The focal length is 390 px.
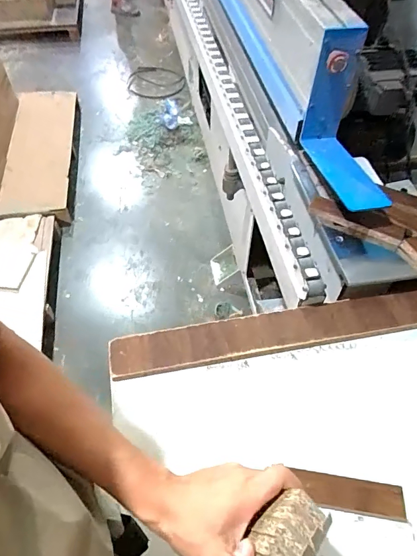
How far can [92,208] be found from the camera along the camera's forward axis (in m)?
2.16

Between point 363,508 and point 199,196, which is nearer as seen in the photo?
point 363,508

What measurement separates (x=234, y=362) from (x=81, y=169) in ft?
6.73

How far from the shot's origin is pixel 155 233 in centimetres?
201.2

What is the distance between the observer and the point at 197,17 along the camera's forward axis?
1.43m

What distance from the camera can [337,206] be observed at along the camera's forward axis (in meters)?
0.72

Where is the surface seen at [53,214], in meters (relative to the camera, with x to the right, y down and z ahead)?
(-0.761, -0.315, 1.917)

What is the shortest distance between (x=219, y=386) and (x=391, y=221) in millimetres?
422

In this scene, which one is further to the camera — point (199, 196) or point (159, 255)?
point (199, 196)

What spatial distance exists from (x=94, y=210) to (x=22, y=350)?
1889 mm

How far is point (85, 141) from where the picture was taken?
2.61 meters

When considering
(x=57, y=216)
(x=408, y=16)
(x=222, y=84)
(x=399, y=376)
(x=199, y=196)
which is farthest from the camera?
(x=199, y=196)

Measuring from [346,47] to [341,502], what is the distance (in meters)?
0.70

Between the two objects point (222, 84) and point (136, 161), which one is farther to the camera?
point (136, 161)

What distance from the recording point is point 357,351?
637mm

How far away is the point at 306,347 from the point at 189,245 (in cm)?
133.5

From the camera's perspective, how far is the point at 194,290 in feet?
5.66

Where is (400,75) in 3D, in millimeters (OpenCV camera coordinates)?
(374, -394, 758)

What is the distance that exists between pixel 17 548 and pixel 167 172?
2.13m

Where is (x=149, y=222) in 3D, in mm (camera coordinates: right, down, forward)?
(-318, -297, 2090)

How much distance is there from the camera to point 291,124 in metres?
0.85

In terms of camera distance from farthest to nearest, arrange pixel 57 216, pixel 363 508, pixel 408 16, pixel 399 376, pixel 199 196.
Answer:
1. pixel 199 196
2. pixel 57 216
3. pixel 408 16
4. pixel 399 376
5. pixel 363 508

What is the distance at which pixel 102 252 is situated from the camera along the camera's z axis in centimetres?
201.4
